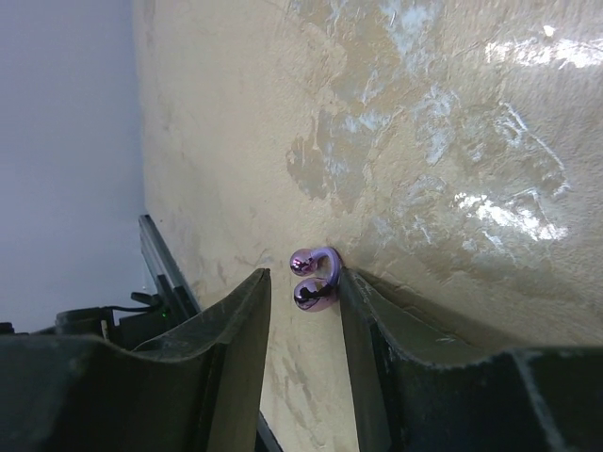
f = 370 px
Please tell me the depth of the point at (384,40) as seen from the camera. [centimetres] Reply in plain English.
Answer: Looking through the camera, the point at (384,40) is about 12 cm away.
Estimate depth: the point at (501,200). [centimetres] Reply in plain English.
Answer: The distance from the camera to the point at (501,200) is 9 cm.
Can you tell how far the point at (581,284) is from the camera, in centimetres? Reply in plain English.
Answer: Looking through the camera, the point at (581,284) is about 8 cm away.
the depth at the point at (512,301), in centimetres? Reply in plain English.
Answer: The point at (512,301) has a depth from the camera of 9 cm.
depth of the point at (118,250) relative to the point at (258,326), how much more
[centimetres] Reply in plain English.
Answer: The camera's distance to the point at (118,250) is greater than its distance to the point at (258,326) by 56 cm.
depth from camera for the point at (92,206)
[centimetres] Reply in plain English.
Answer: Seen from the camera, the point at (92,206) lies at a depth of 63 cm.
